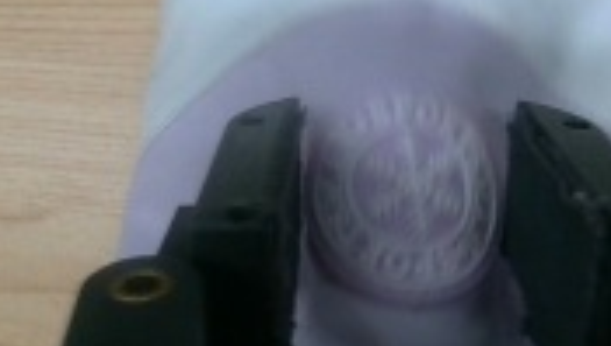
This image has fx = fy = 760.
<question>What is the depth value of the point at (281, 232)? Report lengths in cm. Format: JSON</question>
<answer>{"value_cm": 7.7}</answer>
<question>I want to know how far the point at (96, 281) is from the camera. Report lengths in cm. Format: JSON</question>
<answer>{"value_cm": 7.1}</answer>
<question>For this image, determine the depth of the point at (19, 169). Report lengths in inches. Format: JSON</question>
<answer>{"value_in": 6.7}</answer>
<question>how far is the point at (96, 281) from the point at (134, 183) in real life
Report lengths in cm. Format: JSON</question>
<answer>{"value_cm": 5.8}</answer>
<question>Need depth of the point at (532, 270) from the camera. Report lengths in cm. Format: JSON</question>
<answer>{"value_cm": 9.0}</answer>
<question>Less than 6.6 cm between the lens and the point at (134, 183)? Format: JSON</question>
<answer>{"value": false}</answer>
